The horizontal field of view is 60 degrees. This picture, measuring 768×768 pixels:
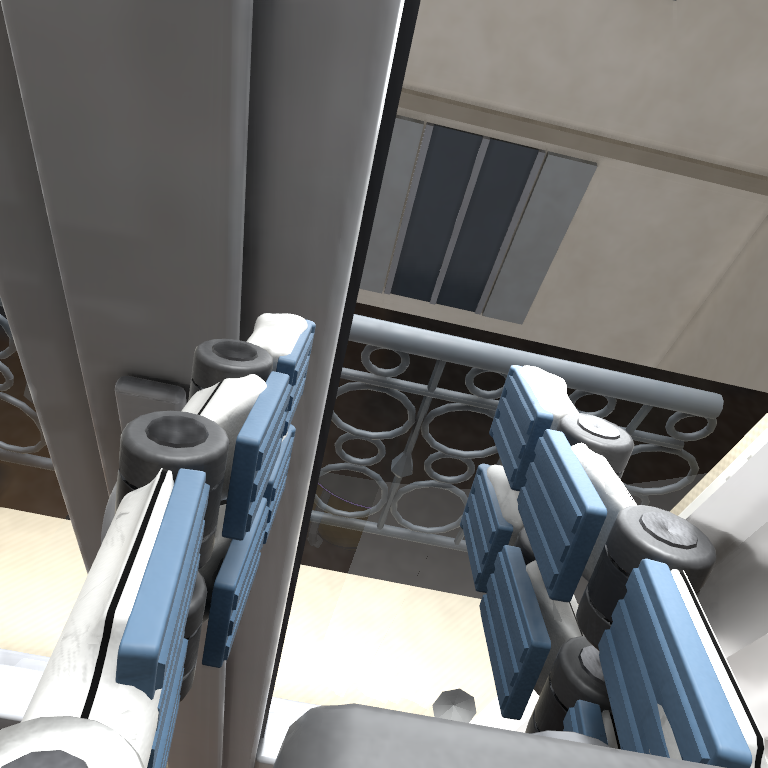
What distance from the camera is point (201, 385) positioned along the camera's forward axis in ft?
0.401

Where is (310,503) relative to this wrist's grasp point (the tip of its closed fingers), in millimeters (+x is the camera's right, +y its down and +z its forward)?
(-40, 44, 198)

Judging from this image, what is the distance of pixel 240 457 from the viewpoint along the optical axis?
0.330ft

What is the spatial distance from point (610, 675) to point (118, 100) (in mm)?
160

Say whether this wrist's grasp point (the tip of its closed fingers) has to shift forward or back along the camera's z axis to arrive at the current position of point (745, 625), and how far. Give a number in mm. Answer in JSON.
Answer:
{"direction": "back", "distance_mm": 36}

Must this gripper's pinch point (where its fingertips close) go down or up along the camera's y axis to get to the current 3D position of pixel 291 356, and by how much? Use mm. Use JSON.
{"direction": "up", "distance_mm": 25}

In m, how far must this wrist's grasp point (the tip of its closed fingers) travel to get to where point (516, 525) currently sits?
0.030

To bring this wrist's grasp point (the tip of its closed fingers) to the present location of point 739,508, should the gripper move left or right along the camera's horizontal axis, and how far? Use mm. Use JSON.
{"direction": "right", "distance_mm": 52}

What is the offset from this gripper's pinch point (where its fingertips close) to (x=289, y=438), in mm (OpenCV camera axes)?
(-25, -6, 12)

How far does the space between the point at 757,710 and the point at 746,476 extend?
0.345ft

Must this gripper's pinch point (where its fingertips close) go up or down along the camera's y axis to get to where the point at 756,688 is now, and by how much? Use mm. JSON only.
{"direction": "down", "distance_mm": 55}

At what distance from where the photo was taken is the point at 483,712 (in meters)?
0.182

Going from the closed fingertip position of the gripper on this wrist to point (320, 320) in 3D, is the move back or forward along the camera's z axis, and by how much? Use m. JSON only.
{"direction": "forward", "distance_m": 0.072}

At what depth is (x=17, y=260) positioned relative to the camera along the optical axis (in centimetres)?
21.6

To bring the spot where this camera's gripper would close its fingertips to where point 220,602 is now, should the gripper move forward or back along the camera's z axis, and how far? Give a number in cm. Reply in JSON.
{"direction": "back", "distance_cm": 3.7}

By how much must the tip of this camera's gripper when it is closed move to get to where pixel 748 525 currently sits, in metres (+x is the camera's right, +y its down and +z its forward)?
(0.054, 0.003, -0.048)

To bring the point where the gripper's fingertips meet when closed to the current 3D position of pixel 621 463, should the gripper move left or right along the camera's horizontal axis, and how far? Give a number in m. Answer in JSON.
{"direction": "right", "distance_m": 0.044}

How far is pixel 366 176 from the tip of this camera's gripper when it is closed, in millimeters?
85

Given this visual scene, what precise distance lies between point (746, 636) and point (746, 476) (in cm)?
3.7

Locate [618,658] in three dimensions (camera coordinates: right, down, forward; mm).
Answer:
(33, 39, 93)
